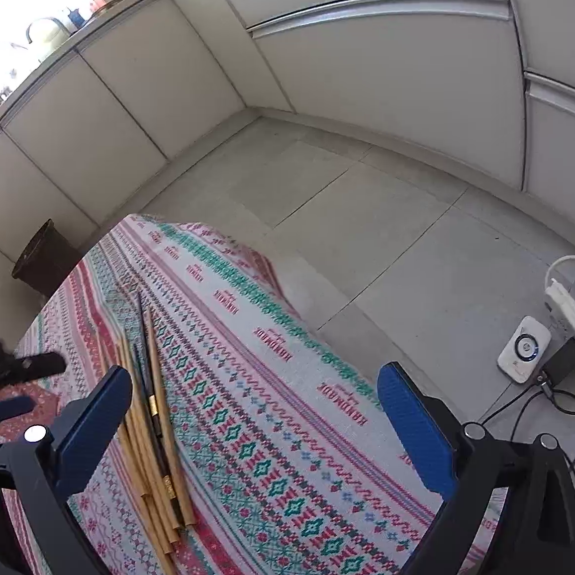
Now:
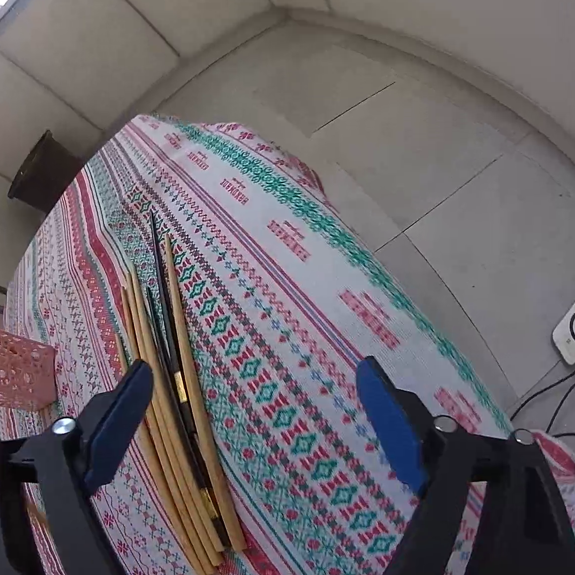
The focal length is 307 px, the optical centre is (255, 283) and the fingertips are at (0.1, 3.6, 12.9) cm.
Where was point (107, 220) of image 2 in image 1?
[104, 297]
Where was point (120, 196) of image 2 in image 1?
[114, 279]
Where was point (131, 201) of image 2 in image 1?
[123, 283]
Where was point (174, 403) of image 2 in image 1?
[147, 414]
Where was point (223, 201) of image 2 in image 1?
[191, 285]
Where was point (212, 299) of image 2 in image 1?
[184, 357]
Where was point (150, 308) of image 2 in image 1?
[135, 357]
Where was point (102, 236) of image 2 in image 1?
[100, 309]
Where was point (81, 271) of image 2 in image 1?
[82, 335]
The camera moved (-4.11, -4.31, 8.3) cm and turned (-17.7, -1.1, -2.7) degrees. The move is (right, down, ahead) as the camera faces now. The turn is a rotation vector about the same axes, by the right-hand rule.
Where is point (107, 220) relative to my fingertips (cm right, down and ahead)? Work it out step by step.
Same point in image 1: (104, 297)
Lens distortion: too large to triangulate
Estimated depth ≈ 29.5 cm
Right of the camera ≈ -15.7 cm
Down from the camera ≈ -6.8 cm
Offset = (right, down, depth) - fingertips = (-15.7, -6.8, 29.5) - (0.1, 3.6, 12.9) = (-15.8, -10.4, 16.6) cm
Between the fingers? no
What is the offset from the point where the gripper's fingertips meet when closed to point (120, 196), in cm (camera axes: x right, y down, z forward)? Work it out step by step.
Same point in image 1: (114, 279)
Lens distortion: too large to triangulate
Estimated depth ≈ 30.4 cm
Right of the camera ≈ -14.9 cm
Down from the camera ≈ -9.6 cm
Offset = (right, down, depth) - fingertips = (-14.9, -9.6, 30.4) - (0.1, 3.6, 12.9) = (-15.0, -13.2, 17.5) cm
Between the fingers? no
